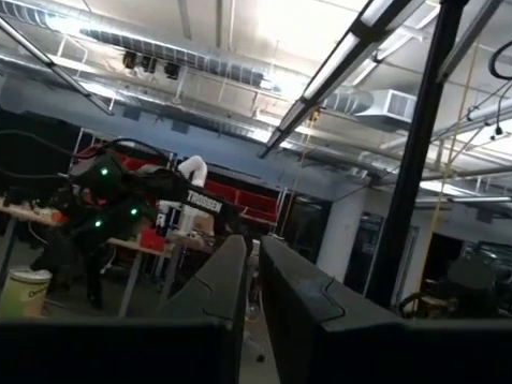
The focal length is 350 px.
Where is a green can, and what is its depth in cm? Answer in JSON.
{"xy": [23, 298], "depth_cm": 57.9}
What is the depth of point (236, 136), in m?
5.018
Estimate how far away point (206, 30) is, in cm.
361.2
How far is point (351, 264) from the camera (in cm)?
484.0
